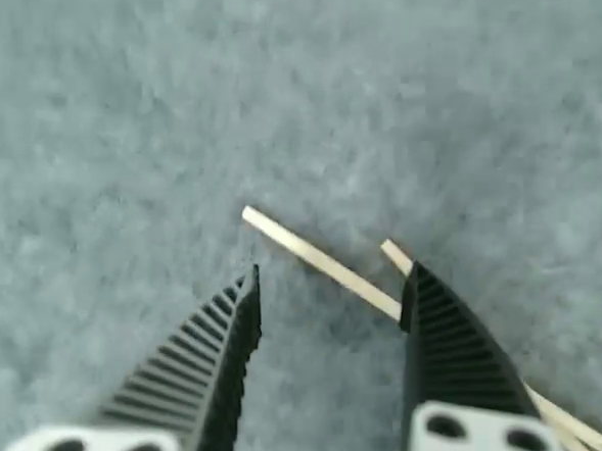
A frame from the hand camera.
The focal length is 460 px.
Input: Determine the distance from the spot at pixel (391, 126) to the carpet located at (290, 80).
Output: 41 mm
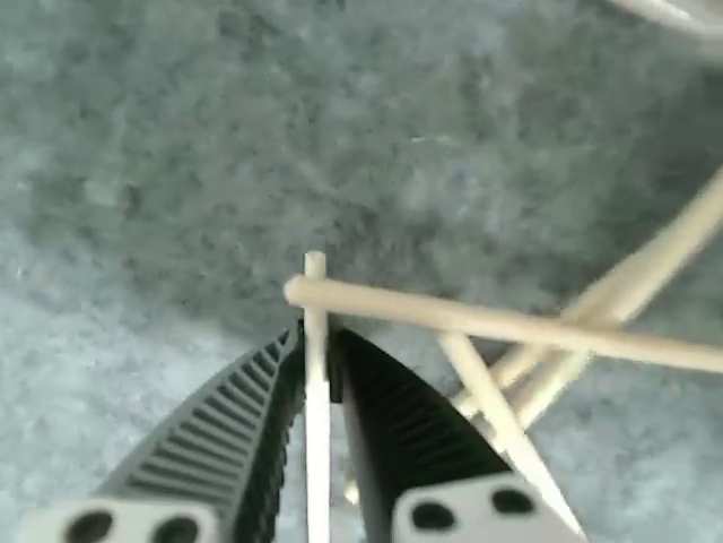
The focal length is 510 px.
Input: Determine the distance from the grey carpet located at (170, 135) to the spot at pixel (44, 339).
Output: 52 mm
